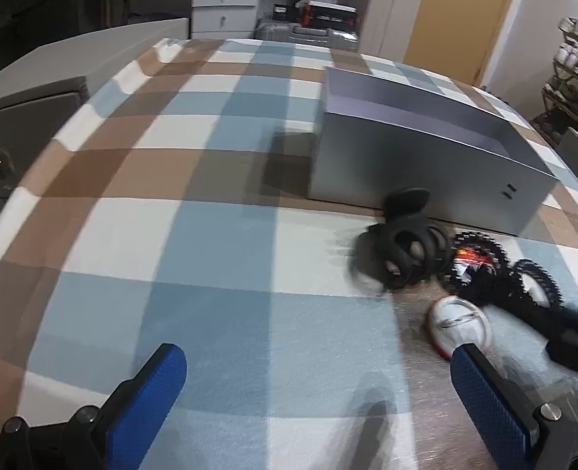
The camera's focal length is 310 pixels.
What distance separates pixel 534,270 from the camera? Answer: about 18.0cm
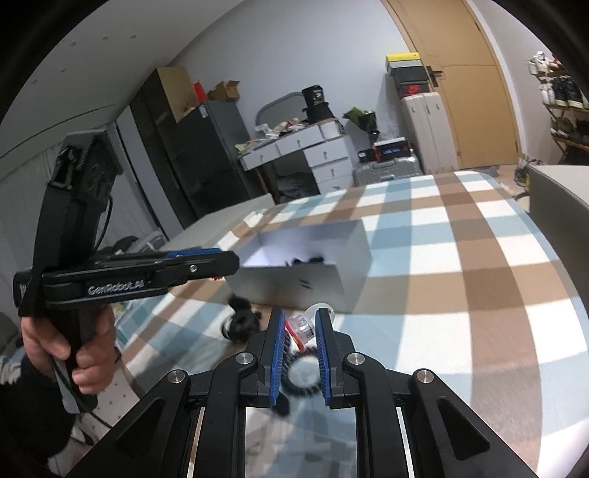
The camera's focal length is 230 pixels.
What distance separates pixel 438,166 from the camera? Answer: about 132.2cm
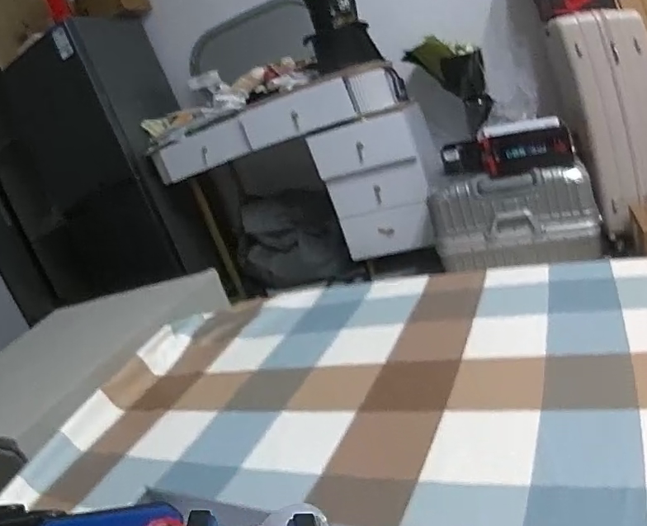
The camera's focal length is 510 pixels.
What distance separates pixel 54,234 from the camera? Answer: about 225.4cm
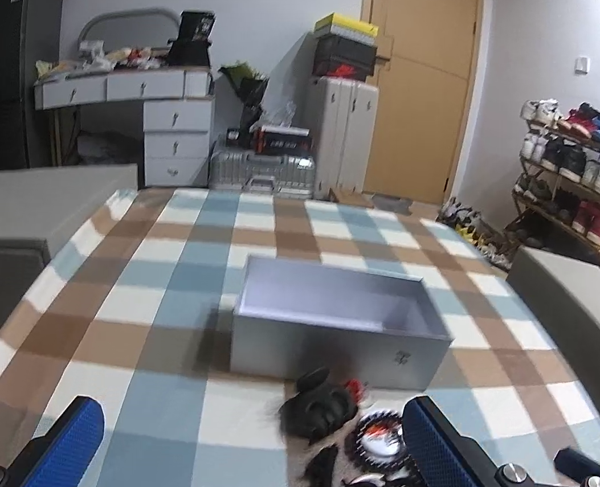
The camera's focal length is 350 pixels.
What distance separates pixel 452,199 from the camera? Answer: about 229.9cm
